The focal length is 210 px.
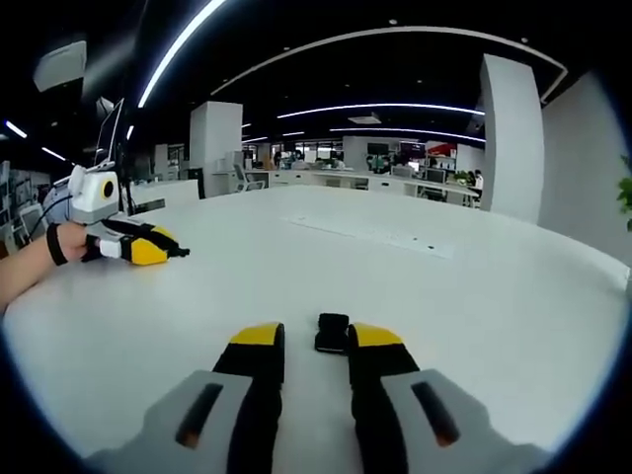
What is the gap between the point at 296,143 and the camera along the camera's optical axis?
495.7 cm

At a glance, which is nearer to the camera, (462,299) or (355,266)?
(462,299)

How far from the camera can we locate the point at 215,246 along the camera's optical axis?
257 mm

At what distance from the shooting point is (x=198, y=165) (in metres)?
3.90

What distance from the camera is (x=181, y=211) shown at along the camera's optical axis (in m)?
0.47

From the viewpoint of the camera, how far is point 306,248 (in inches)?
10.06

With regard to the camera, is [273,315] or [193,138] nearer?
[273,315]

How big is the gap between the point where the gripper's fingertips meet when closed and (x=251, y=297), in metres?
0.07

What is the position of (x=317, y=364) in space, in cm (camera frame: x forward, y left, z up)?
(10.0, -0.1, -7.2)

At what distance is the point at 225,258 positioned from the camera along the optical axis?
0.733ft

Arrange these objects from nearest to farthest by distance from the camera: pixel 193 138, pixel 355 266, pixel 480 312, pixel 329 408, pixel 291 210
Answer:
pixel 329 408
pixel 480 312
pixel 355 266
pixel 291 210
pixel 193 138

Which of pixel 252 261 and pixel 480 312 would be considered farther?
pixel 252 261

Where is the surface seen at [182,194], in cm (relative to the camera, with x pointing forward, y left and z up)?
(163.7, 125.4, 39.6)

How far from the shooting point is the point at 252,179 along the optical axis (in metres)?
3.23

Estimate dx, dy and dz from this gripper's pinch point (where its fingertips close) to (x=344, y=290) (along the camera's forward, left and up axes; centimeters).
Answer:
(4.2, -1.3, 0.9)

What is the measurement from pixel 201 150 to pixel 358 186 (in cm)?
339.0

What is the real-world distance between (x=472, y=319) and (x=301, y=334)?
13.3 cm

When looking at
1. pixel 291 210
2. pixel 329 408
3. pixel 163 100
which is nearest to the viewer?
pixel 329 408

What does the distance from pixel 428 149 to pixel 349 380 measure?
18.547 ft

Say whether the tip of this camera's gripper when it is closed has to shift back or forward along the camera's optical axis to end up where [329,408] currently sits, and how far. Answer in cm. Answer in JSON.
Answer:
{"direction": "back", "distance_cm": 5.5}

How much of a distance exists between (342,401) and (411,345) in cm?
5.8

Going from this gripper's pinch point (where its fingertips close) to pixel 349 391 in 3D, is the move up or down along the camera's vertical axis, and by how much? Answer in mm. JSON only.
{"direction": "down", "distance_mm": 23}

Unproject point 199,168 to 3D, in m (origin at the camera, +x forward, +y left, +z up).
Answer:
(3.855, 2.516, 1.478)

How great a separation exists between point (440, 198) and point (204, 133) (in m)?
4.83

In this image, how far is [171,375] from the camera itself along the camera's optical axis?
7.6 centimetres

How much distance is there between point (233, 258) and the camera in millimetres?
226

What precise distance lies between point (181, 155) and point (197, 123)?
1.09m
